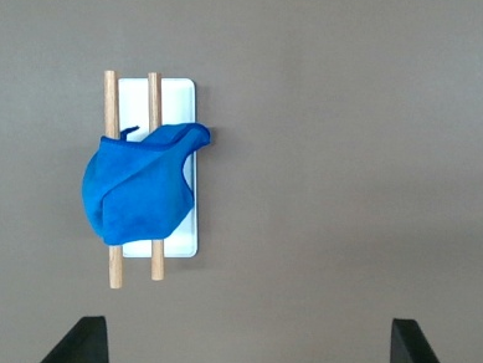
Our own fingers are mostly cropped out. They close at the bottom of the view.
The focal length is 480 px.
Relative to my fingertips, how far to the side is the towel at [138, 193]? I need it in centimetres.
14.5 centimetres to the left.
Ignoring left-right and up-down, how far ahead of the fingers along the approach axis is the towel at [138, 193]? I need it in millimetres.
365 millimetres.
